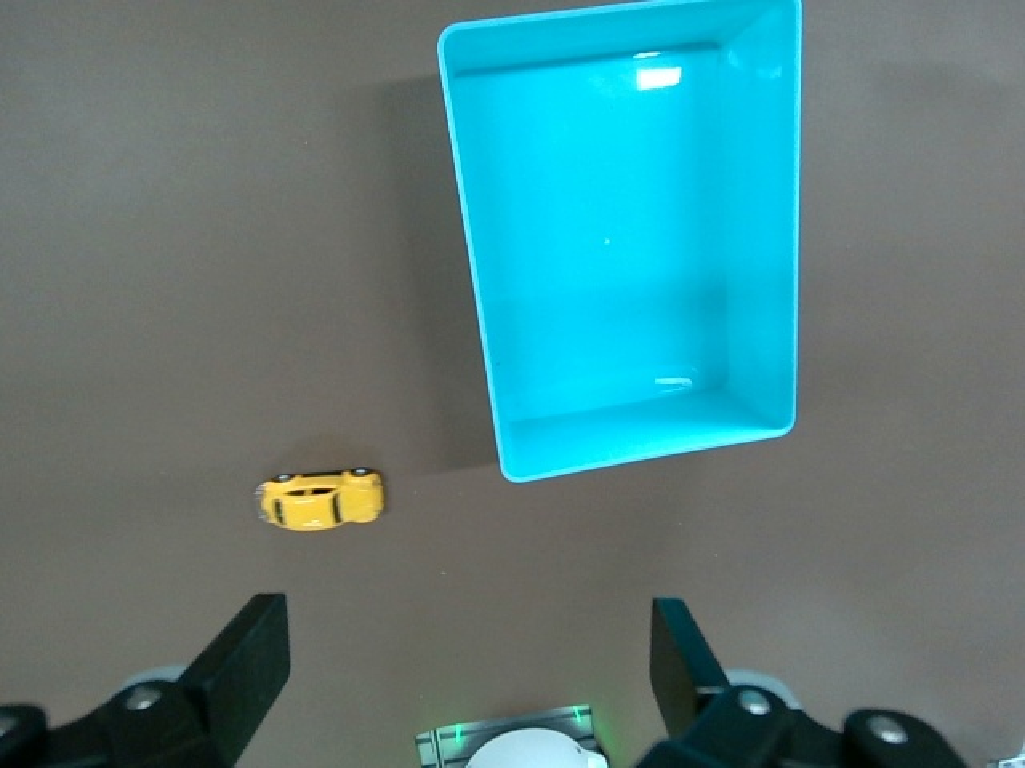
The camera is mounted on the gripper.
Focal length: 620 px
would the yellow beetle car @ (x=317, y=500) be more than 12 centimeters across No.
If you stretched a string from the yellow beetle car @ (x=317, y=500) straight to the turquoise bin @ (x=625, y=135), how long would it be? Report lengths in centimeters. 40.3
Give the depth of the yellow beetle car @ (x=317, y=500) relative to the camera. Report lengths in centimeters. 53.4
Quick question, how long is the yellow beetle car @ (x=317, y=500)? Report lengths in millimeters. 108
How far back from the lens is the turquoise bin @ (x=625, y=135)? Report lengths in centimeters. 51.1
